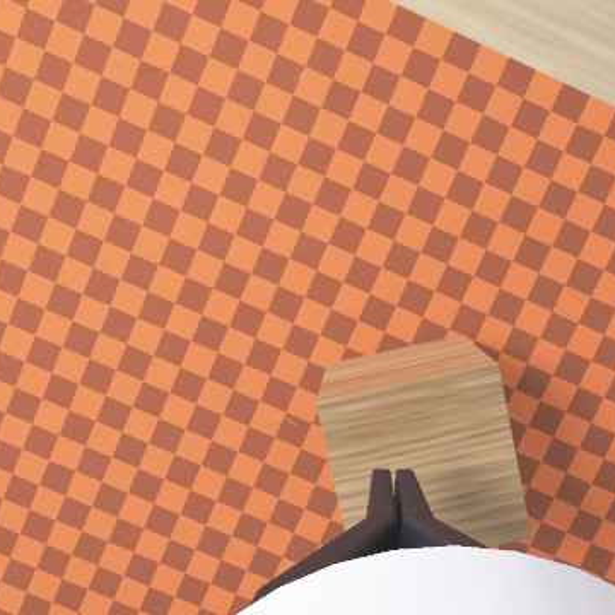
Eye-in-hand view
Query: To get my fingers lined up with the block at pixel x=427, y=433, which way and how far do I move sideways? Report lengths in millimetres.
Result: right by 12
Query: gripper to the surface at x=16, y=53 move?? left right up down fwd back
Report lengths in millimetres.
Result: left by 134, up by 134, forward by 78
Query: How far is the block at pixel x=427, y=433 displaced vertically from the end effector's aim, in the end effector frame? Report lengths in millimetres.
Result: up by 9
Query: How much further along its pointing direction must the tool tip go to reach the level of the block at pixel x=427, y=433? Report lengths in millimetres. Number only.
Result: 22
